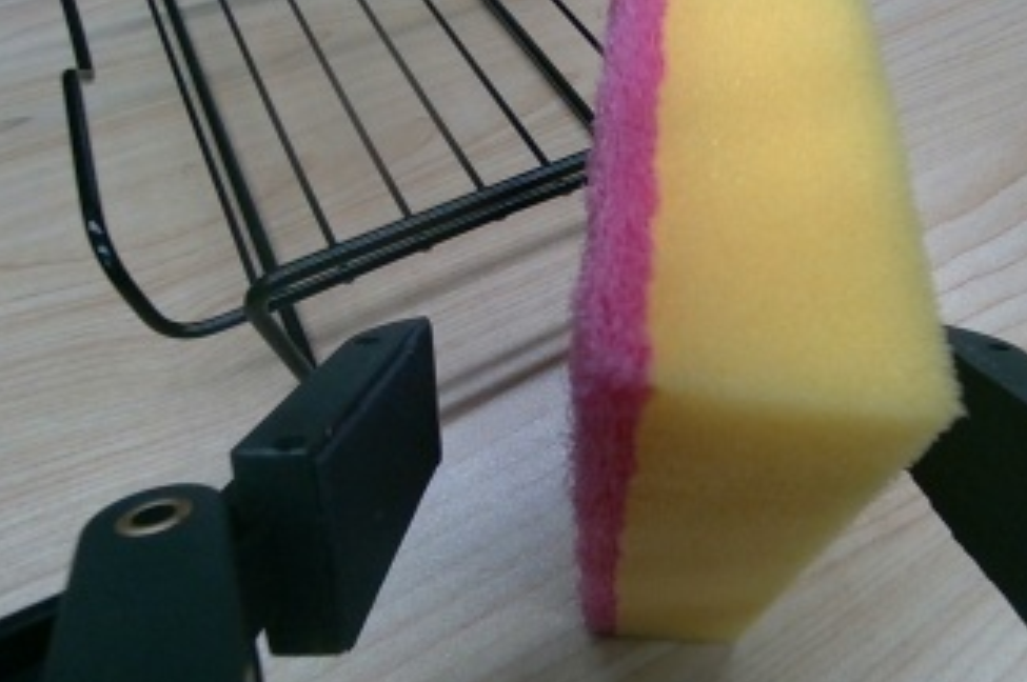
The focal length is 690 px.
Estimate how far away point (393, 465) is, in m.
0.08
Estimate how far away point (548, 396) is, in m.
0.17
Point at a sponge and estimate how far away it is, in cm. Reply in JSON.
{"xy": [763, 380], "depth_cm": 5.1}
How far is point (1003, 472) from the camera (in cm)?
8.0
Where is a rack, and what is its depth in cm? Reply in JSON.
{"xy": [333, 14], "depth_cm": 25.2}
